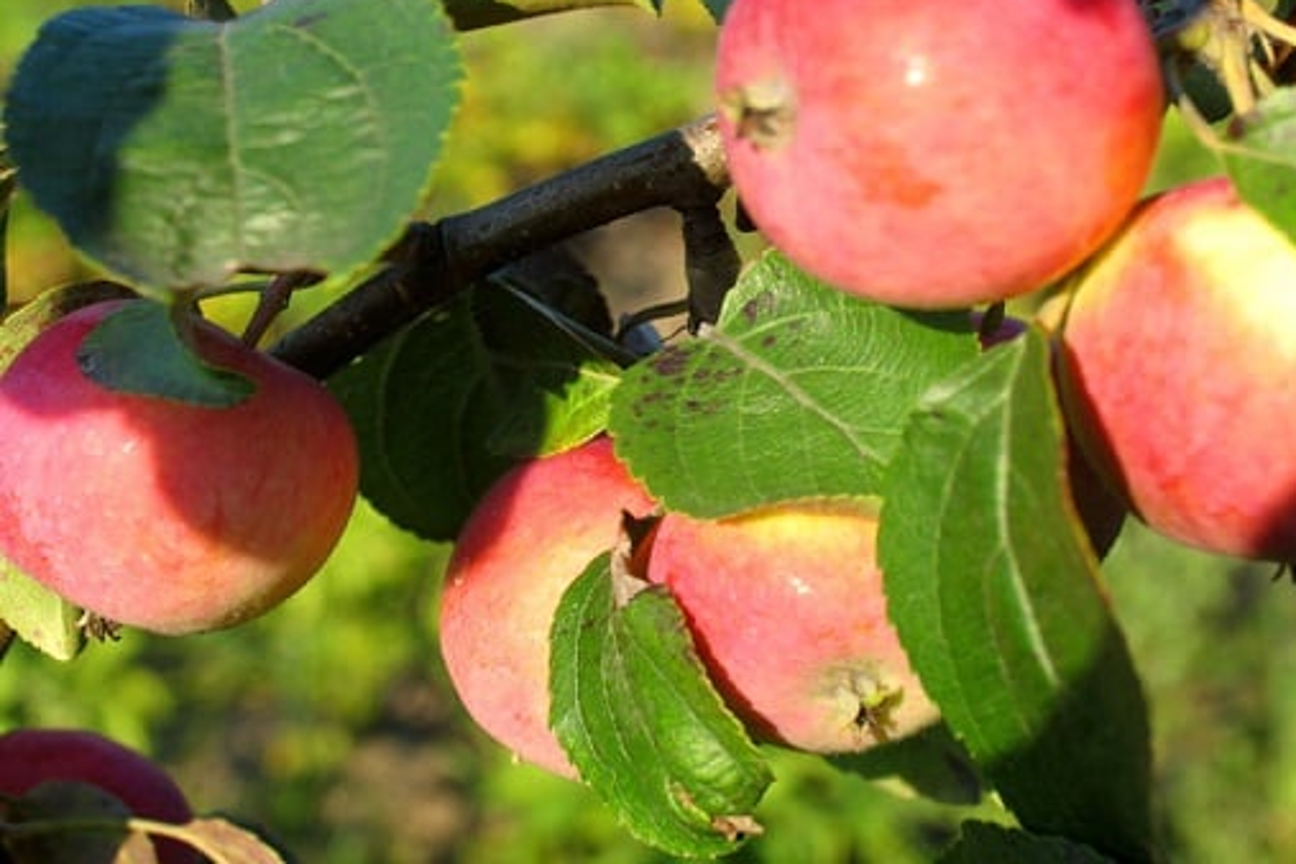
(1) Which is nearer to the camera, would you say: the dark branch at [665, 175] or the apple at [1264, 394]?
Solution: The apple.
